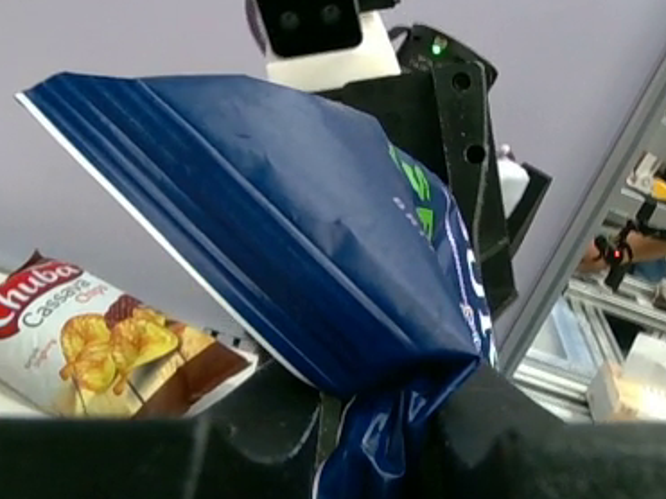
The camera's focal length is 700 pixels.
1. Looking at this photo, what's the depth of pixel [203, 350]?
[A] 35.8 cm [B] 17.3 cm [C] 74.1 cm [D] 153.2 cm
C
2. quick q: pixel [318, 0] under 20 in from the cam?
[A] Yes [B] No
A
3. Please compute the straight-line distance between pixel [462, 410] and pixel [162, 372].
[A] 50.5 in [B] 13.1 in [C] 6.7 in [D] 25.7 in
D
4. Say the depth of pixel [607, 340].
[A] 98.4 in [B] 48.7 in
B
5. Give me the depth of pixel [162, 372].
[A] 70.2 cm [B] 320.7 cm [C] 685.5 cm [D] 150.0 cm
A
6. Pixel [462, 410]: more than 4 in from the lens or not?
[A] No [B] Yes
A
